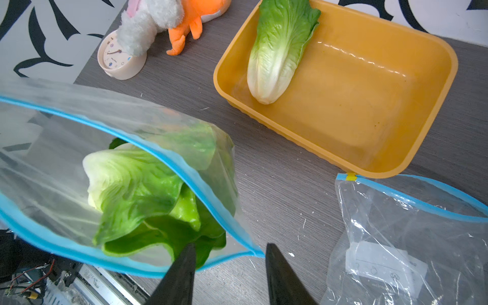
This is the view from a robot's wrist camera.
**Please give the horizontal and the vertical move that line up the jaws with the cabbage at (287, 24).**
8.4 centimeters to the right, 14.0 centimeters up

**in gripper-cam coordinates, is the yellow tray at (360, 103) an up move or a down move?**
up

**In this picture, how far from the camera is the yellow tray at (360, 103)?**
approx. 32.7 centimeters

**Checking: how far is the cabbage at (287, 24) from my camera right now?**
approx. 28.2 centimeters

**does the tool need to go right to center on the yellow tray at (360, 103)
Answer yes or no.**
yes

